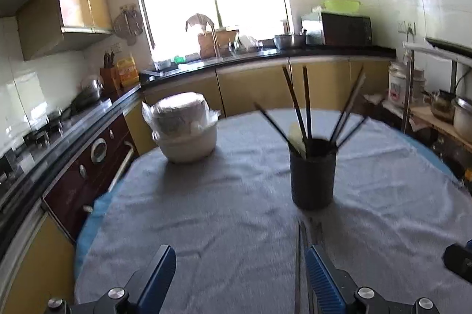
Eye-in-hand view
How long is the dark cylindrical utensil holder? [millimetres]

120

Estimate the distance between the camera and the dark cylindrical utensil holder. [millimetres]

322

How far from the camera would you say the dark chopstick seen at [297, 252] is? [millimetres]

307

